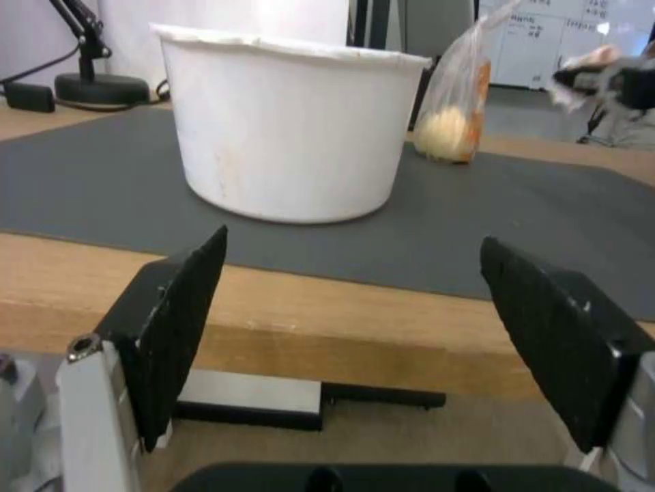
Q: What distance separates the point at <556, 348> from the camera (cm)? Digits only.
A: 8.9
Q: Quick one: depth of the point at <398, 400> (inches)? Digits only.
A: 49.4
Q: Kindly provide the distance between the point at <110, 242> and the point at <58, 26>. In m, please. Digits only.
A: 0.758
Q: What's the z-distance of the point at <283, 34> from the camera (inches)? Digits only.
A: 29.1
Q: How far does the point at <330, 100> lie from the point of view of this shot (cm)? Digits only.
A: 19.7
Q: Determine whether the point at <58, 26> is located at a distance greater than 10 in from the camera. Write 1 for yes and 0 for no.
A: 1
